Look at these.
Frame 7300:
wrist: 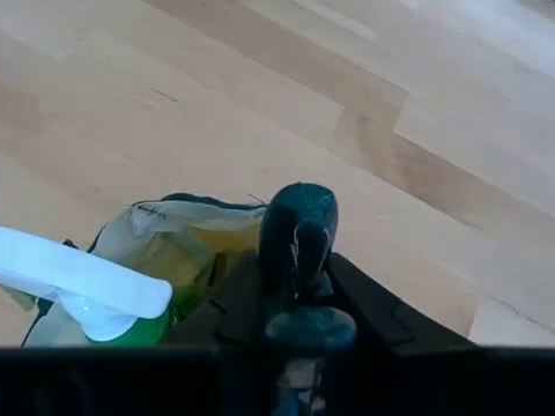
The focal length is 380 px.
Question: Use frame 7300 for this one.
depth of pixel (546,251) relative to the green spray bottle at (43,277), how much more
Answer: 21.6 cm

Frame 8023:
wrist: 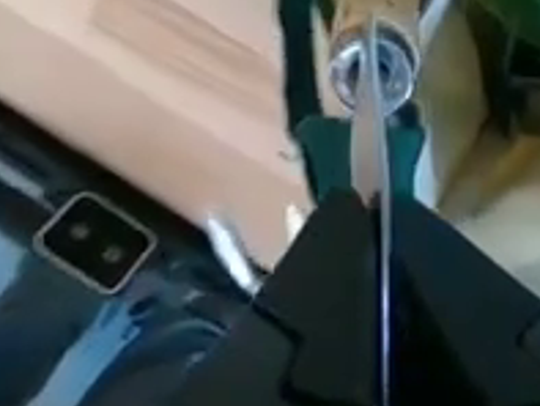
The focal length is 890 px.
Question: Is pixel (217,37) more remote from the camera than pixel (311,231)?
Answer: yes

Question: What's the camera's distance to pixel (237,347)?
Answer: 6.9 cm

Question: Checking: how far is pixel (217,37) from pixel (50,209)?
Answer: 11.3 cm

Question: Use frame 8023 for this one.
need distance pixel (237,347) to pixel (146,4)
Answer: 32.1 cm

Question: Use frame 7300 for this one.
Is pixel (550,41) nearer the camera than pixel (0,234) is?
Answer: no

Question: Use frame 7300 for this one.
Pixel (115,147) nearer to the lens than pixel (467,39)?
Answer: yes

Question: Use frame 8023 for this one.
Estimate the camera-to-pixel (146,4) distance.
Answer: 37.2 cm

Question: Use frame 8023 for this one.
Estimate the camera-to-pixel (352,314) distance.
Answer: 7.5 cm

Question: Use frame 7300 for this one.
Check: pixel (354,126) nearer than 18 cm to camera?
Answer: no

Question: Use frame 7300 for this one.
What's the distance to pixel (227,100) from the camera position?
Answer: 33.0 cm

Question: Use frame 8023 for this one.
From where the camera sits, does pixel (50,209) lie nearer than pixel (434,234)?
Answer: no

